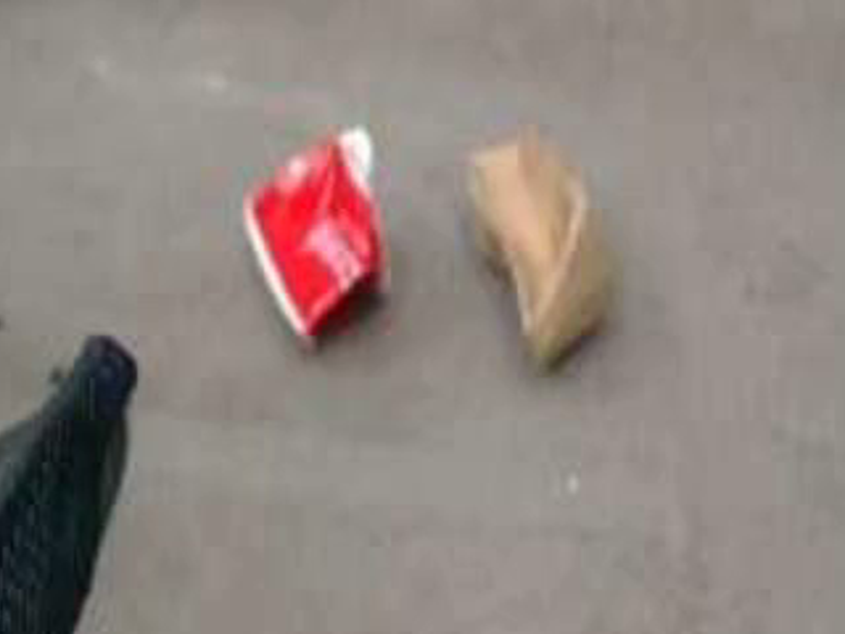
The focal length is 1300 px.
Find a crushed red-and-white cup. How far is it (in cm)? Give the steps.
Location: (312, 212)
Edges: (259, 268), (377, 217)
Span in pixels = √((377 − 259)² + (268 − 217)²) = 129 px
Actual span ≈ 9.1 cm
Depth = focal length × actual span ÷ span in pixels = 1300 × 9.1 ÷ 129 = 91.7 cm
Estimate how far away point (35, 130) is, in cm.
109.6
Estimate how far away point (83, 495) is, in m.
0.113
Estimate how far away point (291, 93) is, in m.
1.174
